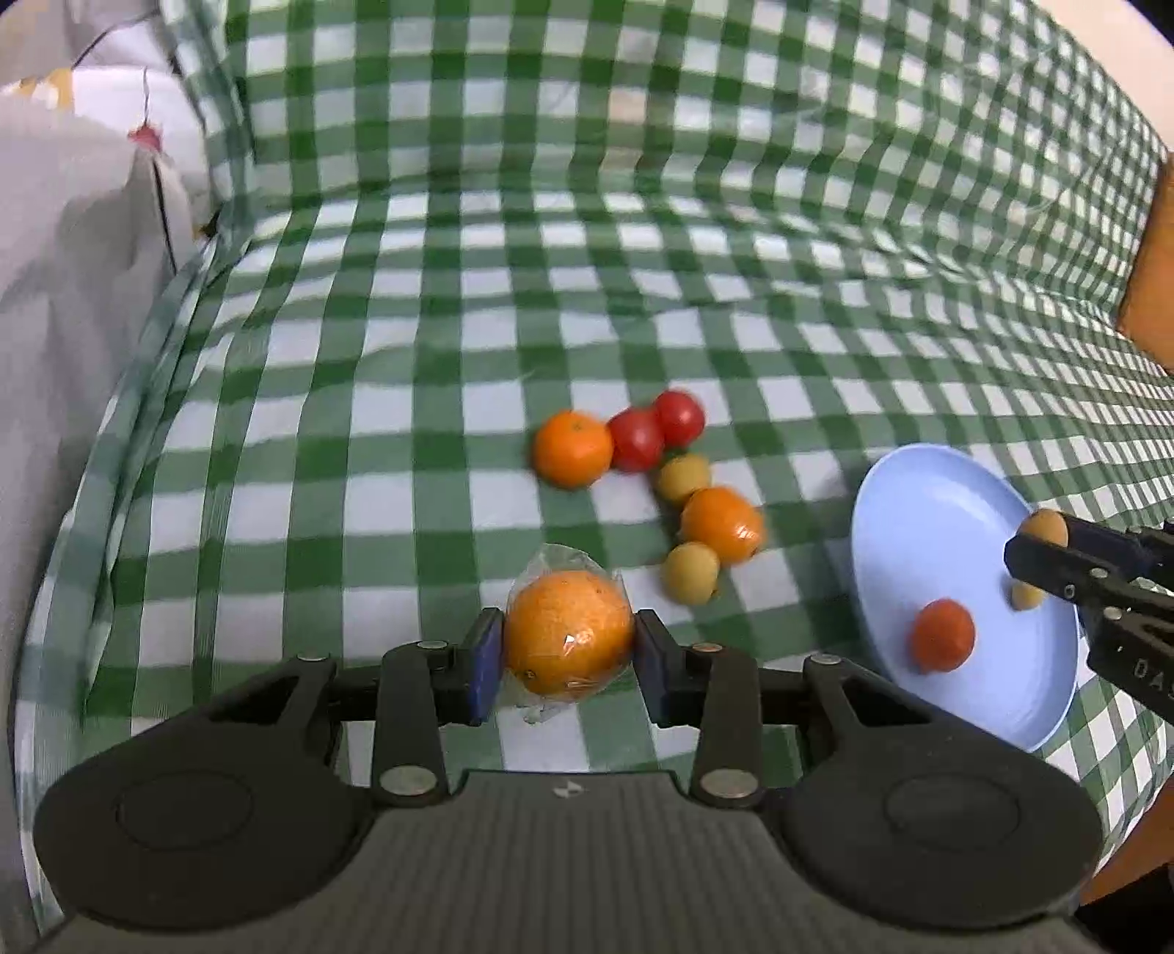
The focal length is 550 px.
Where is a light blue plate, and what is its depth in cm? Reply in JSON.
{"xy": [935, 518], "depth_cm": 29.4}
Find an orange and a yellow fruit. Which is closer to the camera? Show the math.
Orange: at (569, 627), depth ~ 13.6 cm
Yellow fruit: at (690, 571), depth ~ 24.0 cm
Compare the depths: 13.6 < 24.0
Closer to the camera: orange
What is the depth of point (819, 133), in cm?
42.3
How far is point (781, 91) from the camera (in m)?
0.390
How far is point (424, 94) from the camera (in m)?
0.349
